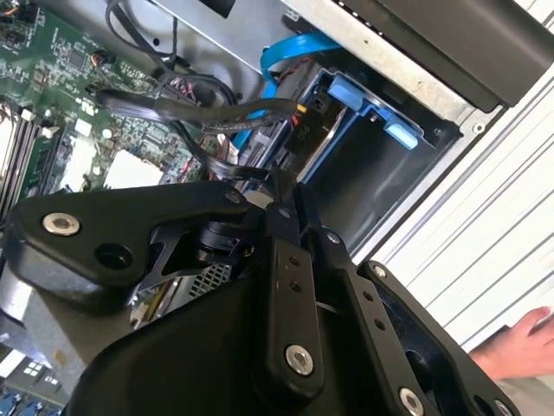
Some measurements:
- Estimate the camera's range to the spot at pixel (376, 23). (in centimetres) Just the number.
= 13.1
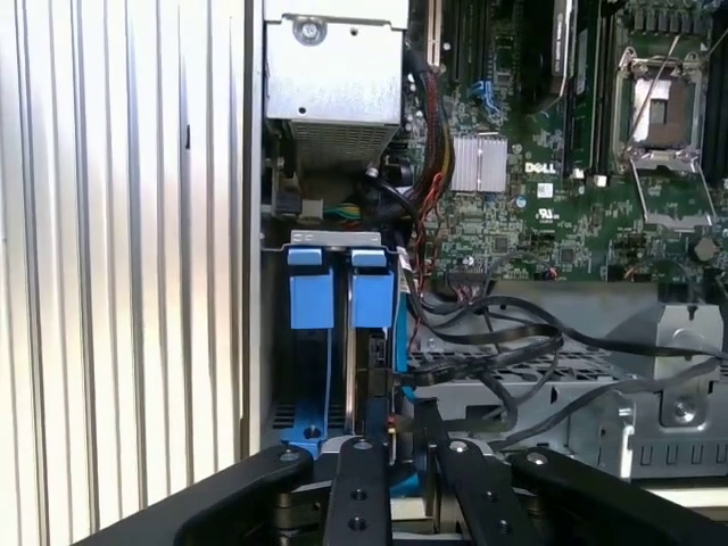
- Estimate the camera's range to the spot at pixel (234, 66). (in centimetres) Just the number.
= 35.7
